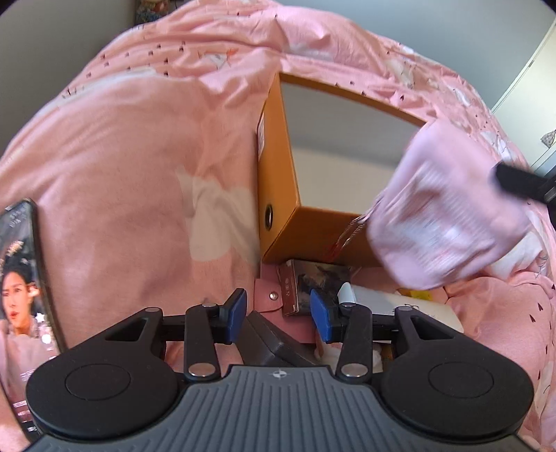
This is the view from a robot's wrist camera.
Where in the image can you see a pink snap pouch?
(269, 296)
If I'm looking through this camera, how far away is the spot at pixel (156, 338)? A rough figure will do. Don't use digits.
Seventy-four millimetres
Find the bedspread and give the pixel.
(139, 156)
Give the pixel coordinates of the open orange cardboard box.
(278, 167)
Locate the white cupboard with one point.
Not found
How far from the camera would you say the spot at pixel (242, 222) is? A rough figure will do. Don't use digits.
Two hundred eighty-seven millimetres
